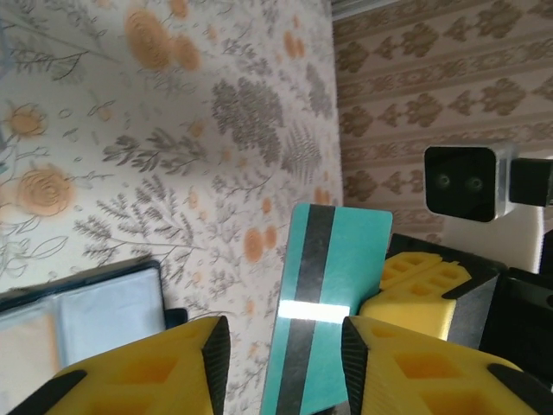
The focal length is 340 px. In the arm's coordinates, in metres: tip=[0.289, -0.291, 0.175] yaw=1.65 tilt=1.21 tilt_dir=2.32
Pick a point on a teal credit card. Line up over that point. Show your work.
Teal credit card: at (337, 244)
Spot straight below the gripper: (2, 307)
Gap right in the image ≈ 0.036 m
Gap up in the image ≈ 0.025 m
Image right, in the arm's axes = (cos(yaw), sin(yaw)) = (cos(1.65), sin(1.65)) = (-0.079, 0.997)
Image up, in the arm's axes = (-sin(yaw), cos(yaw)) = (-0.997, -0.079)
Move = gap right × image right + gap up × image up = 0.036 × (-0.079, 0.997) + 0.025 × (-0.997, -0.079) = (-0.028, 0.034) m
New position = tip + move = (0.289, -0.291) + (-0.028, 0.034) = (0.261, -0.257) m
Length of the move = √((-0.028)² + 0.034²) = 0.044 m
Lined up to begin with (within 0.02 m)? 0.044 ≥ 0.02, so no
